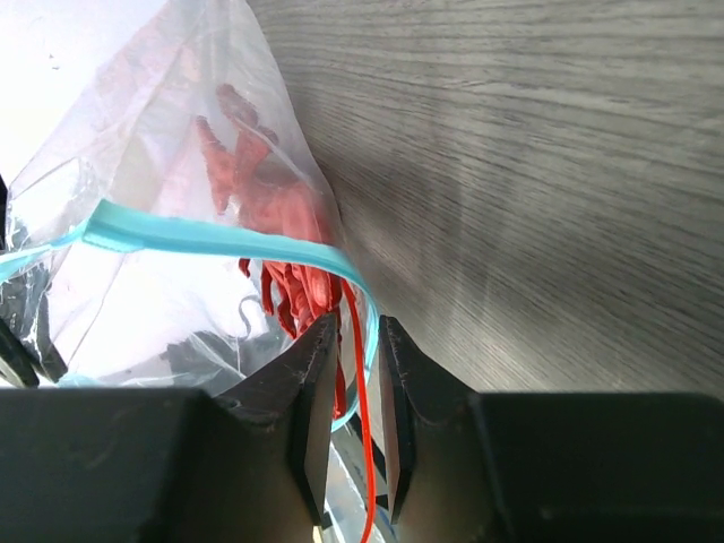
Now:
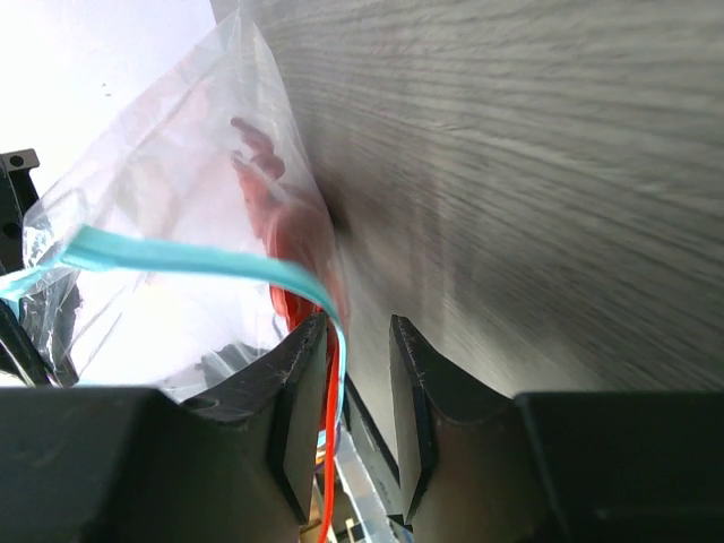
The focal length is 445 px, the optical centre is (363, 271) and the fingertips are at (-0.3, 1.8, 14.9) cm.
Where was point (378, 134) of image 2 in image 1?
[379, 98]
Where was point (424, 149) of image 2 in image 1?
[437, 110]
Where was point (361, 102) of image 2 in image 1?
[360, 66]
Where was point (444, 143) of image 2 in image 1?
[461, 100]
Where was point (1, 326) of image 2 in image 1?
out of view
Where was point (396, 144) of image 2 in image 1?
[401, 107]
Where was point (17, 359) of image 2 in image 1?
out of view
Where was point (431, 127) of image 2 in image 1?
[447, 84]
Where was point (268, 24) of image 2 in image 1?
out of view
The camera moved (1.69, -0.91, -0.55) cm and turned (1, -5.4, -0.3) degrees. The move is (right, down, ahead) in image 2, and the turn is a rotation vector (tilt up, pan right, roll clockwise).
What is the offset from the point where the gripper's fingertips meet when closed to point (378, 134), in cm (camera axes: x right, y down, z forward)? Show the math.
Match in image 1: (379, 98)
Lens distortion: small
Corrected for the turn = (379, 98) rotated by (-1, 5.4, 0.3) degrees = (422, 106)
Disparity in x = 422 - 378 = 44 px
Pixels from centre = 422 - 363 = 59 px
Depth = (focal length · move right - pixels from centre · move ahead) / disparity = (445 · 1.69 - 59 · (-0.55)) / 44 = (752.05 - (-32.45)) / 44 = 784.5 / 44 = 17.8 cm
Right of the camera = (x - centre x) · depth / focal length = (378 - 363) · 17.8 / 445 = 0.6 cm
Down from the camera = (y - centre y) · depth / focal length = (134 - 271) · 17.8 / 445 = -5.5 cm
Offset = (right, down, depth) - fingertips = (0.6, -5.5, 17.8) - (-0.3, 1.8, 14.9) = (0.9, -7.3, 2.9) cm
Between the fingers? no
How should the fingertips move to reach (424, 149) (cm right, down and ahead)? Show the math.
Match in image 1: (437, 110)
Lens distortion: small
Corrected for the turn = (437, 110) rotated by (-1, 5.4, 0.3) degrees = (481, 116)
Disparity in x = 481 - 424 = 57 px
Pixels from centre = 481 - 363 = 118 px
Depth = (focal length · move right - pixels from centre · move ahead) / disparity = (445 · 1.69 - 118 · (-0.55)) / 57 = (752.05 - (-64.9)) / 57 = 816.95 / 57 = 14.3 cm
Right of the camera = (x - centre x) · depth / focal length = (424 - 363) · 14.3 / 445 = 2.0 cm
Down from the camera = (y - centre y) · depth / focal length = (149 - 271) · 14.3 / 445 = -3.9 cm
Offset = (right, down, depth) - fingertips = (2.0, -3.9, 14.3) - (-0.3, 1.8, 14.9) = (2.3, -5.7, -0.6) cm
Between the fingers? no
